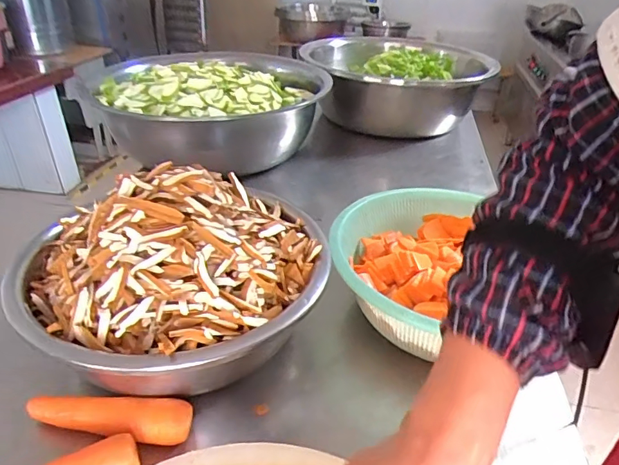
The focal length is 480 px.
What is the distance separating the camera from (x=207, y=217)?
1.695 feet

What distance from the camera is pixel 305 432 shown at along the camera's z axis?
52.8cm

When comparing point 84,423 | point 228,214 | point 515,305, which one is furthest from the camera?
point 228,214

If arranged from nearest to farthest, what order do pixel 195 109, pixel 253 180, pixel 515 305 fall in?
pixel 515 305
pixel 195 109
pixel 253 180

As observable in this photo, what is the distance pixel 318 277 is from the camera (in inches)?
22.46

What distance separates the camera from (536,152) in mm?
303

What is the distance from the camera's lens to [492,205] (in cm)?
31.8

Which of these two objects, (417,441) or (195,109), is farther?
(195,109)

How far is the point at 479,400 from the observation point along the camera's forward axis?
0.28 m

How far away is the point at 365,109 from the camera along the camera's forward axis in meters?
1.27

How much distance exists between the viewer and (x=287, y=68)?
133.1cm

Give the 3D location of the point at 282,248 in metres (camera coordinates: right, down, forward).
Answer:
(-0.035, 0.020, 0.603)

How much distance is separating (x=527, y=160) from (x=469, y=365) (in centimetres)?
13.7

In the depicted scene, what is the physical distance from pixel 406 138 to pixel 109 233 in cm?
99.1

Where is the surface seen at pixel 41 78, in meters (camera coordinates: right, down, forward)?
(-1.281, -0.737, 2.285)

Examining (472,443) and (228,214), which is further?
(228,214)

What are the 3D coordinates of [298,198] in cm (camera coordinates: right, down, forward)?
(-2.4, -7.3, 101.4)

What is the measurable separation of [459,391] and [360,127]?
1.10m

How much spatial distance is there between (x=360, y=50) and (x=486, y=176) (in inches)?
27.73

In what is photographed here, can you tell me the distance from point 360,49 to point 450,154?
0.60 meters

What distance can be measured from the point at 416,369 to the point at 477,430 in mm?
356

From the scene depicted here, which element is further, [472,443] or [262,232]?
[262,232]

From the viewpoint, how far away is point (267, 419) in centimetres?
53.5
